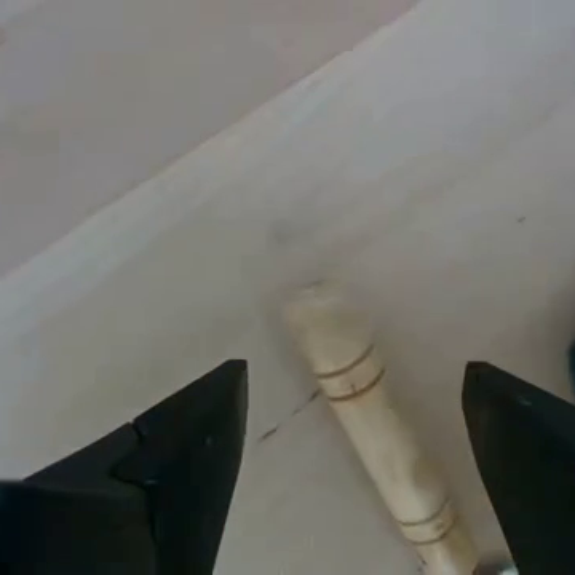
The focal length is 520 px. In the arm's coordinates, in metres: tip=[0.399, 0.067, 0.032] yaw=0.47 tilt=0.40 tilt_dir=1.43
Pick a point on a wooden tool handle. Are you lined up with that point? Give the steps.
Wooden tool handle: at (361, 417)
Going straight down, the gripper lands at: (321, 362)
Error right in the image ≈ 0.010 m
Error up in the image ≈ -0.015 m
Image right, in the arm's axes = (cos(yaw), sin(yaw)) = (cos(0.47), sin(0.47)) = (0.892, 0.453)
Image up, in the arm's axes = (-sin(yaw), cos(yaw)) = (-0.453, 0.892)
Move = error right × image right + error up × image up = 0.010 × (0.892, 0.453) + (-0.015) × (-0.453, 0.892) = (0.016, -0.009) m
Target = tip + move = (0.399, 0.067) + (0.016, -0.009) = (0.415, 0.058) m
Length of the move = √(0.016² + (-0.009)²) = 0.018 m
Lined up (within 0.02 m)? 0.018 < 0.02, so yes
